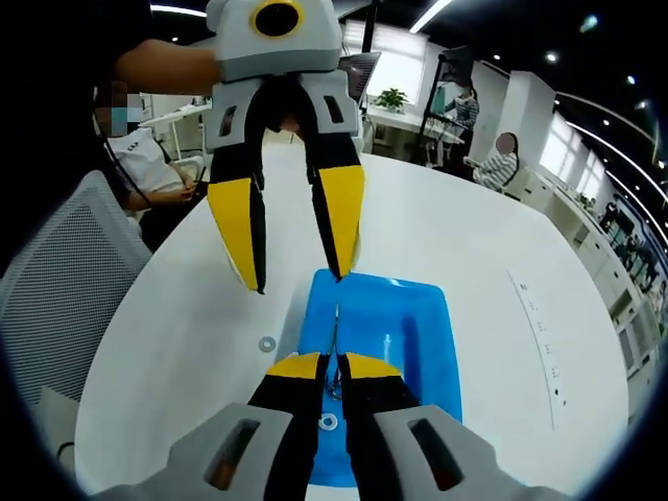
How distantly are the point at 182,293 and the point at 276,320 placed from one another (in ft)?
0.388

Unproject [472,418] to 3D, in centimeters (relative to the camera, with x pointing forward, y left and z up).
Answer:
(14.1, -13.5, -16.0)

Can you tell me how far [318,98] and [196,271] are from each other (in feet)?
0.764

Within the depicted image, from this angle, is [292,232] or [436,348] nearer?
[436,348]

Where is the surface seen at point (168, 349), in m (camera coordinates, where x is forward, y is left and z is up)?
(0.157, 0.164, -0.092)

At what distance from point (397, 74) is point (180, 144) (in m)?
3.893

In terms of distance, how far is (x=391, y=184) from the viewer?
0.481 metres

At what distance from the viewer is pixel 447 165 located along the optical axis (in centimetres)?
188.0

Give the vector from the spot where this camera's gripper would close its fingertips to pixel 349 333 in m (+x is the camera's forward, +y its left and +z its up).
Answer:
(0.079, -0.010, -0.014)

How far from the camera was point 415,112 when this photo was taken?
10.250ft

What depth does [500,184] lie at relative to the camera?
141.6cm

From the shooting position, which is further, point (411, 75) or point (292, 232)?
point (411, 75)

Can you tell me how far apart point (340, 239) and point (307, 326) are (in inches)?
3.78

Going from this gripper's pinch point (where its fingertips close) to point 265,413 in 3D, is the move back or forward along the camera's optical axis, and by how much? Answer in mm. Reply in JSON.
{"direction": "back", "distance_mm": 73}

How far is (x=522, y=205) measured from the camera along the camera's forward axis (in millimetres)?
624

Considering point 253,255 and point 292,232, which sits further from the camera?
point 292,232

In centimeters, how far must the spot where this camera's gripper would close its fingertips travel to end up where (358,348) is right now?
7.5

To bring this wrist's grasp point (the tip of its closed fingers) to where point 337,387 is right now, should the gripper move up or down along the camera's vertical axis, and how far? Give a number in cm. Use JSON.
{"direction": "down", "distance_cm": 4.7}

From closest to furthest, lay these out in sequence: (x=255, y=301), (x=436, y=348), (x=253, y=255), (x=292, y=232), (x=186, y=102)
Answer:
1. (x=253, y=255)
2. (x=436, y=348)
3. (x=255, y=301)
4. (x=292, y=232)
5. (x=186, y=102)

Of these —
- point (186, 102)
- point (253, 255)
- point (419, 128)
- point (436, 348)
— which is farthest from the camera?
point (186, 102)

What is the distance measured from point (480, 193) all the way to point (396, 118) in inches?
66.19

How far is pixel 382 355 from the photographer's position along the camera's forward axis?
190mm

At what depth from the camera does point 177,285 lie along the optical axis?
0.212m

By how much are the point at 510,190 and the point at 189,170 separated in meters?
4.390

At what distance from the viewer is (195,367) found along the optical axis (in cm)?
15.3

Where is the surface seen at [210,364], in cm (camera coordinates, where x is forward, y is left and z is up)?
(15.9, 11.3, -9.9)

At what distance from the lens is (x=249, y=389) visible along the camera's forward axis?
15.2 cm
